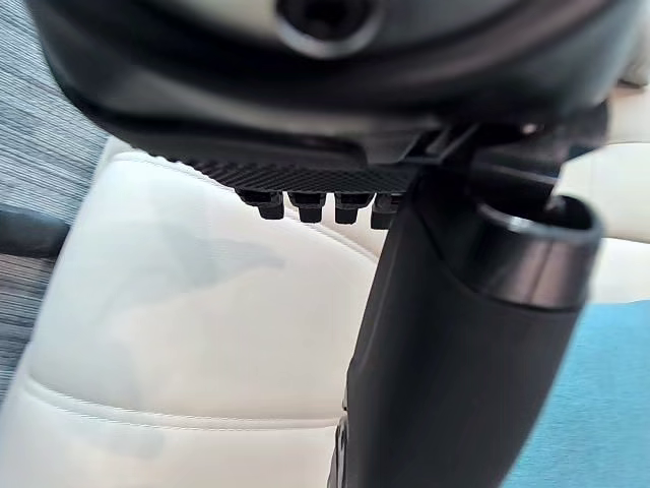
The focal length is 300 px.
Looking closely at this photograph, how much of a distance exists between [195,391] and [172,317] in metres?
0.057

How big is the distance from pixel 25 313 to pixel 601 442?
0.721m

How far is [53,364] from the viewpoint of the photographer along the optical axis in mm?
216

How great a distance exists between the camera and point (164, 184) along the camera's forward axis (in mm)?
228

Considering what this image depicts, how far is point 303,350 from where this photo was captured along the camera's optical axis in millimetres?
264

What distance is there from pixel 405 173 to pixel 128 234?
233 millimetres

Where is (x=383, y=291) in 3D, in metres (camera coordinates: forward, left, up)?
(0.060, -0.009, -0.006)

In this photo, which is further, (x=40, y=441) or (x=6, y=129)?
(x=6, y=129)

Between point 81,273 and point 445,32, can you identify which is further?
point 81,273

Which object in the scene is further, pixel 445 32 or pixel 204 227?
pixel 204 227

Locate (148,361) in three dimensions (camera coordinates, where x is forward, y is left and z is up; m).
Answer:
(0.212, 0.132, -0.070)

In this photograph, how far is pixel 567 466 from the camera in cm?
29.1

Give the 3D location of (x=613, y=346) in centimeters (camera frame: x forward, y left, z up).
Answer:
(34.0, -31.1, -9.6)

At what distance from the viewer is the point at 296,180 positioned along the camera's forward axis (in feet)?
0.241

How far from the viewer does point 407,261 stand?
5.3 cm

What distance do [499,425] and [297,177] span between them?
0.207 ft

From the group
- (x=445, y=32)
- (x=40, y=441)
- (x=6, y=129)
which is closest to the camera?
(x=445, y=32)

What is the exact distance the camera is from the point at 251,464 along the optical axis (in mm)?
239

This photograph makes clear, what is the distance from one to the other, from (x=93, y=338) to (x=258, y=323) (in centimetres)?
11.1

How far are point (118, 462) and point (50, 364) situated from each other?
0.283 ft

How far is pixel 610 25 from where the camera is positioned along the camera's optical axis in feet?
0.117

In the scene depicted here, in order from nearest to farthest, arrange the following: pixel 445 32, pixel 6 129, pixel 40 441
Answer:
pixel 445 32
pixel 40 441
pixel 6 129

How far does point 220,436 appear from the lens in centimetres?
23.0
